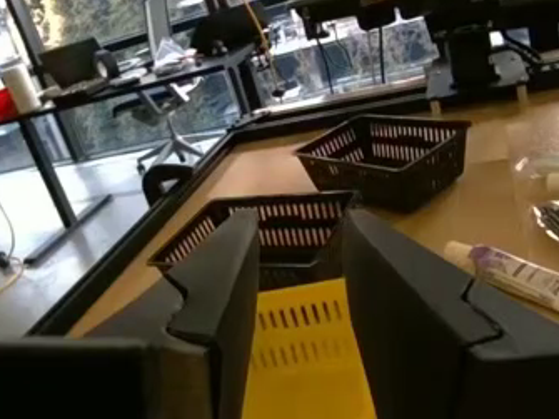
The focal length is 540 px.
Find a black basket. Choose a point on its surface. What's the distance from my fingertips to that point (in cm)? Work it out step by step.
Where the fingertips would meet: at (298, 233), depth ≈ 11.0 cm
Black basket: at (419, 161), depth ≈ 49.5 cm
Ahead = object depth - fingertip depth = 49.5 - 11.0 = 38.5 cm
Right of the fingertips ≈ 14.6 cm
Down from the fingertips ≈ 0.1 cm
Total distance = √(ahead² + right² + down²) = √(38.5² + 14.6² + 0.1²) = 41.2 cm
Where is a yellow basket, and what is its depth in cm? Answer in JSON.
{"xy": [307, 391], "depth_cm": 33.0}
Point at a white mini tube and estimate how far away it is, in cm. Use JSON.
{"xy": [556, 291], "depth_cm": 34.7}
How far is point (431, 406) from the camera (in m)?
0.066
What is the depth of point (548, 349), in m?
0.056
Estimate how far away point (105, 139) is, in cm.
379.2
